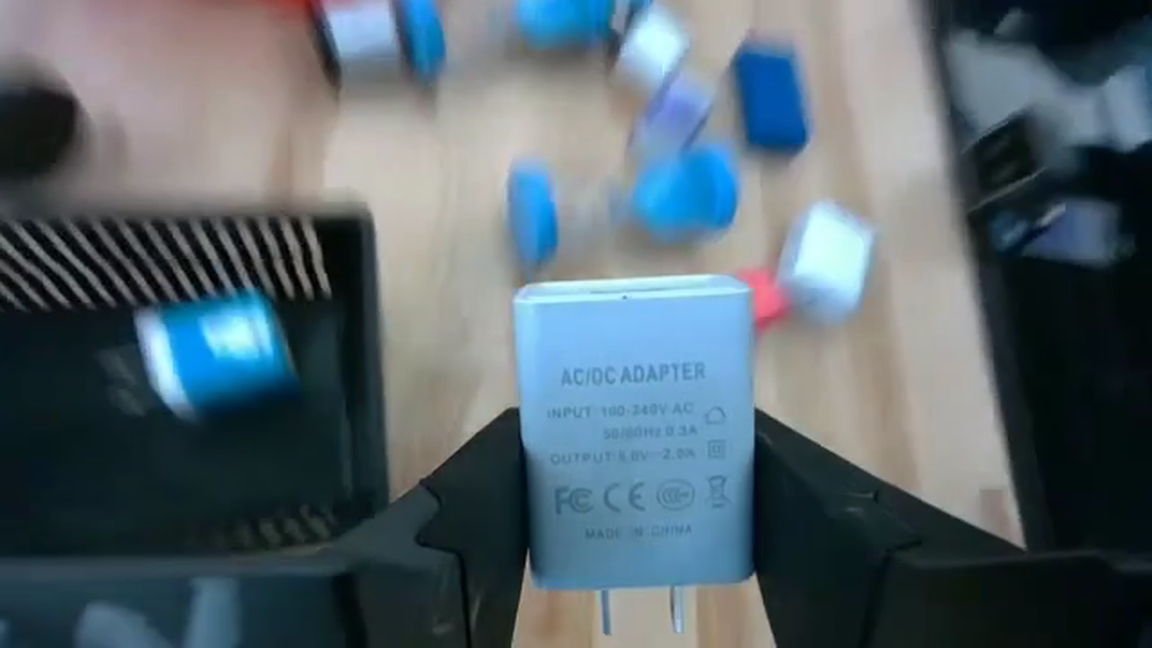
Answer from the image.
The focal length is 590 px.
### In comparison with the small white charger block at pixel <825, 260>, is the white adapter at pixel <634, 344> positioned left or right in the photo?
left

### Would carrying the white adapter to the small white charger block at pixel <825, 260> move it farther from the camera or closer to the camera?
farther

### Is the small white charger block at pixel <825, 260> too wide to fit in the gripper, which opens to 9 centimetres?
no

